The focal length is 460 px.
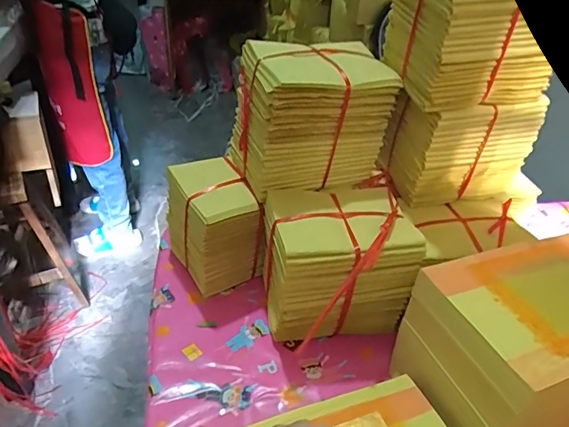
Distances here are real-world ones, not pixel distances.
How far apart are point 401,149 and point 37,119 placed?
1125mm

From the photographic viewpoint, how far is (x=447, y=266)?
47.9cm

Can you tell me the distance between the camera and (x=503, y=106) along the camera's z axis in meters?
0.545

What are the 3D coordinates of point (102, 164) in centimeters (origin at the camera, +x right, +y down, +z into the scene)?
(-61.9, -16.7, 159.2)

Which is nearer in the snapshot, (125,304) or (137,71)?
(125,304)

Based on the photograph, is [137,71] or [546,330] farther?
[137,71]

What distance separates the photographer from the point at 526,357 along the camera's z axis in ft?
1.274

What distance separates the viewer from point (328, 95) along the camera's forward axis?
513mm

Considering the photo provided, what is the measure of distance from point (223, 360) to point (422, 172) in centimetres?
33.7

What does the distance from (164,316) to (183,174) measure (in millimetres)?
186

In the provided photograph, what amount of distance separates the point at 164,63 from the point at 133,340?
5.650 feet

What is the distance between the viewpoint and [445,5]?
457mm

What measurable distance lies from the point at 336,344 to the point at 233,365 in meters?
0.133

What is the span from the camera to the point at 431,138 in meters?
0.541

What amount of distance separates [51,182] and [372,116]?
47.59 inches

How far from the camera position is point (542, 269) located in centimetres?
48.8

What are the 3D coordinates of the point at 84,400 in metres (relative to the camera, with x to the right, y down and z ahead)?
(-0.567, 0.531, 1.303)

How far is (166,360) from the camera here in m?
0.551

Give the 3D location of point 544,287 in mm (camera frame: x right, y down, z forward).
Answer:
(270, 76, 469)

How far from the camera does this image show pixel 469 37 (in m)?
0.471

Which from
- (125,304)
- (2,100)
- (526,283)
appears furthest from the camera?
(125,304)

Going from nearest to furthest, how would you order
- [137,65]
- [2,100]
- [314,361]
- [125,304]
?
[314,361], [2,100], [125,304], [137,65]

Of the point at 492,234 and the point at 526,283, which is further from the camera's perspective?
the point at 492,234
